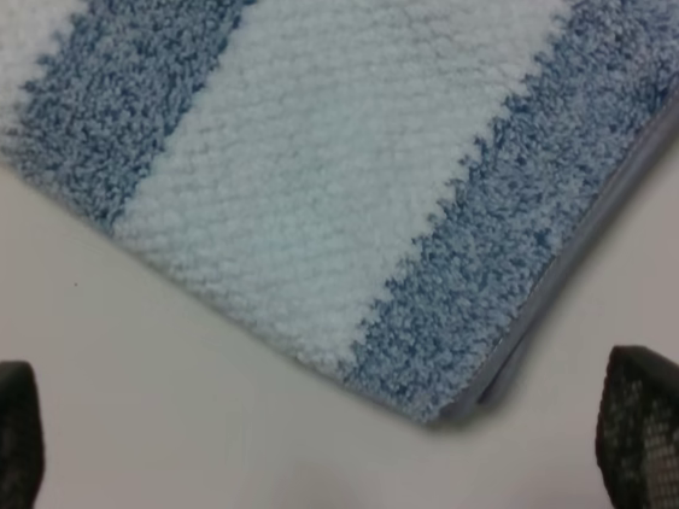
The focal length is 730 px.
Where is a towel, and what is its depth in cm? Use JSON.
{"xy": [308, 134], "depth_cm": 24.6}
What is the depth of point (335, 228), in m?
0.246
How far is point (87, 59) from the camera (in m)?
0.240
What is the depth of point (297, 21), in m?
0.241
